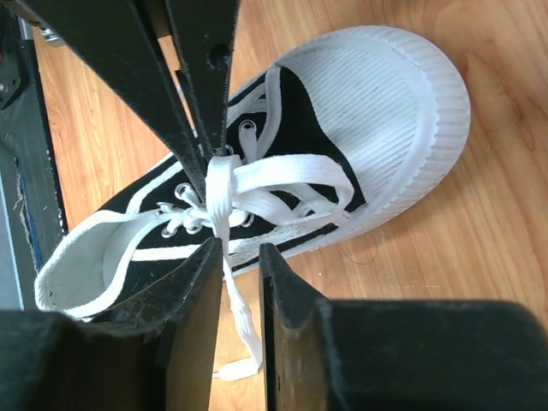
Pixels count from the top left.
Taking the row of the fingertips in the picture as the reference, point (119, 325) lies below it.
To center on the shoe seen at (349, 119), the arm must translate right.
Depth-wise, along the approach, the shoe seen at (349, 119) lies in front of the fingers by 4 centimeters.
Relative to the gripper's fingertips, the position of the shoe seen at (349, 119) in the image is higher.
